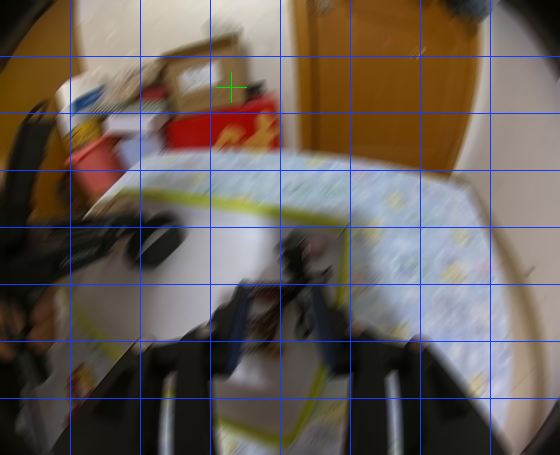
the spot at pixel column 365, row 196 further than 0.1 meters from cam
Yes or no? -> Yes
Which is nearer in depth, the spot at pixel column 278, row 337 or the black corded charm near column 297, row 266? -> The spot at pixel column 278, row 337
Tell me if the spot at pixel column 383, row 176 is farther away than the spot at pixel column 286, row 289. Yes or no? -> Yes
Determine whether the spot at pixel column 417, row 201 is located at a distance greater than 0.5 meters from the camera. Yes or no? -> No
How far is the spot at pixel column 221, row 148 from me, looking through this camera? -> 0.707 meters
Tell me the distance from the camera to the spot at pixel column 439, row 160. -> 0.876 meters
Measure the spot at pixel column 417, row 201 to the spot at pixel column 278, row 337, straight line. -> 0.210 meters
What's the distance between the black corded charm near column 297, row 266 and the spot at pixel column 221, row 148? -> 0.680 meters
